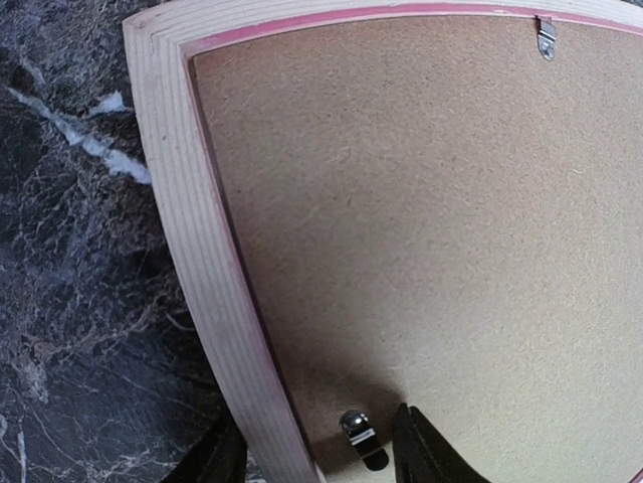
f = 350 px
end effector approach distance the small metal clip located at (546, 29): 7 centimetres.
TCP aim correction toward the small metal clip located at (546, 29): 10 centimetres to the right, 13 centimetres up.
